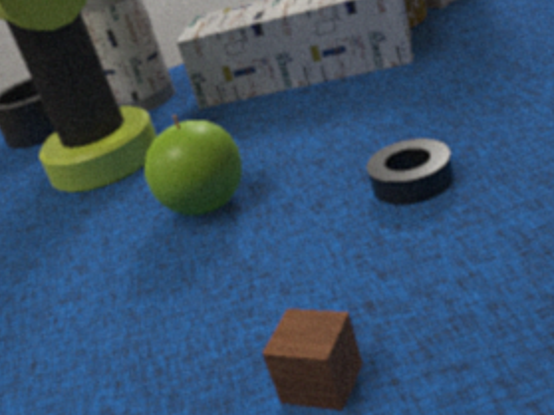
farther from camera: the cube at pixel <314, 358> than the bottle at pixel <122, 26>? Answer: no
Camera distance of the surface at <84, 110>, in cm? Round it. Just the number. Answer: 66
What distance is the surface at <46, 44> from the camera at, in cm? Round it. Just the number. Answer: 63
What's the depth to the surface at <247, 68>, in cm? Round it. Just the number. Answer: 74
